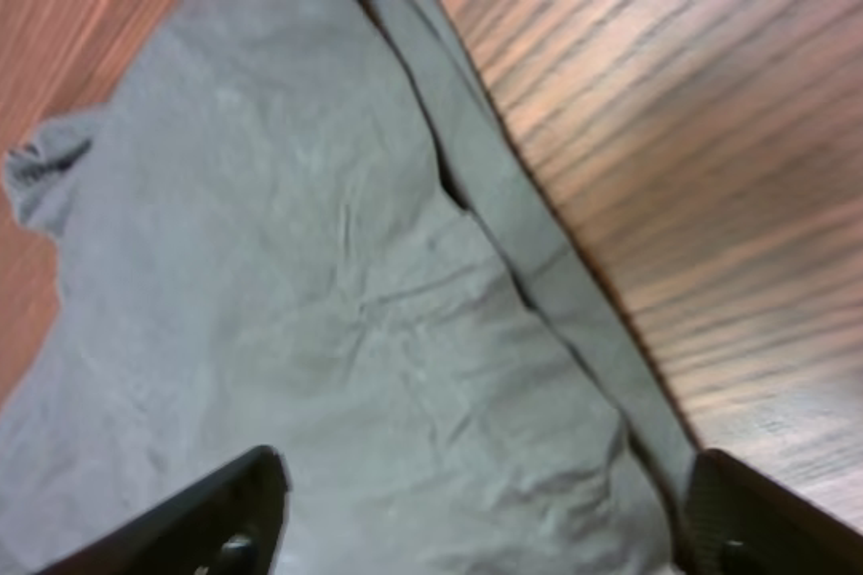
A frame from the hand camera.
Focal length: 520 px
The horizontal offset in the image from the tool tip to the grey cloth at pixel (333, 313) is 0.07 meters to the left.
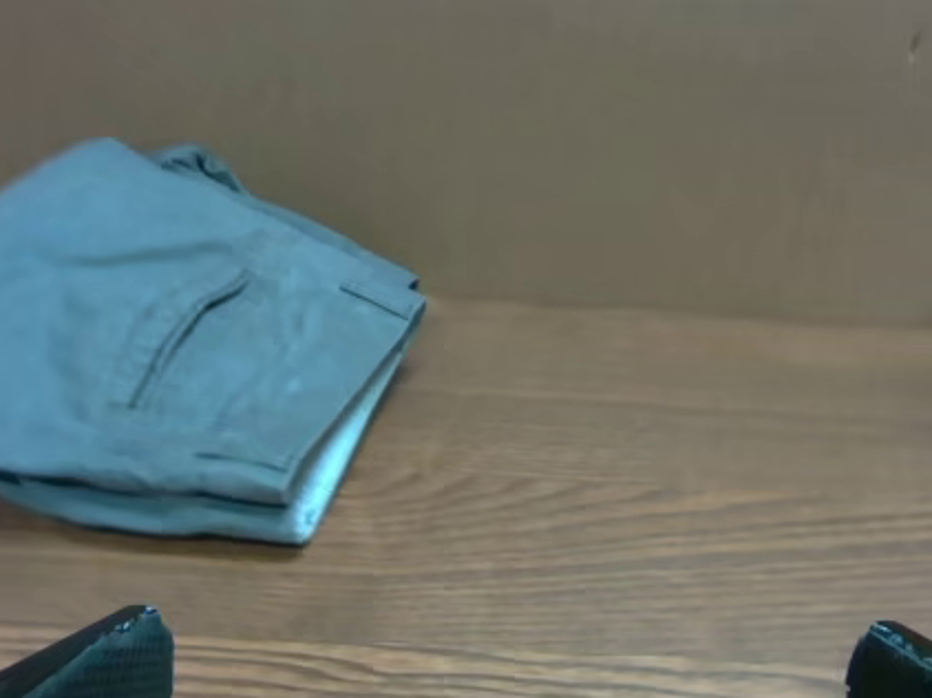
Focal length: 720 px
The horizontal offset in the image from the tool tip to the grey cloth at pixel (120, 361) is 0.20 meters to the left.
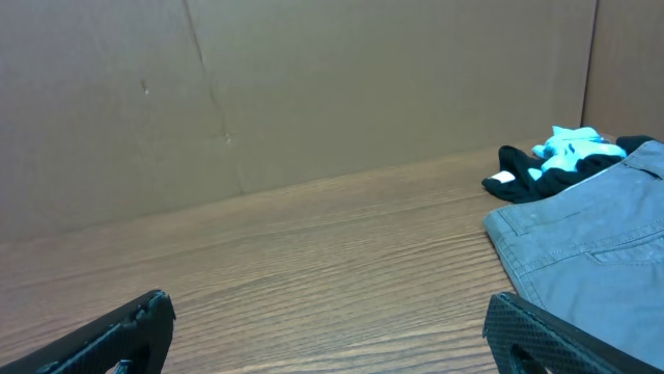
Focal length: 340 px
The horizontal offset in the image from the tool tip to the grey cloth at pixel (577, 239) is 0.24 meters to the right.
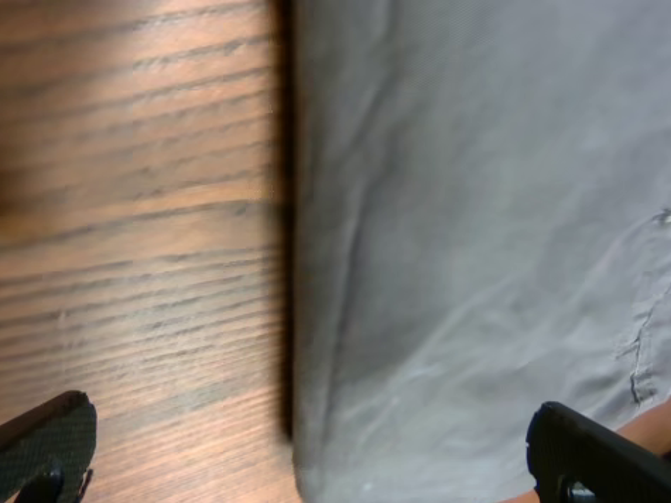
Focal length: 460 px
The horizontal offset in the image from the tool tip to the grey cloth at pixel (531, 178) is 0.08 meters to the right.
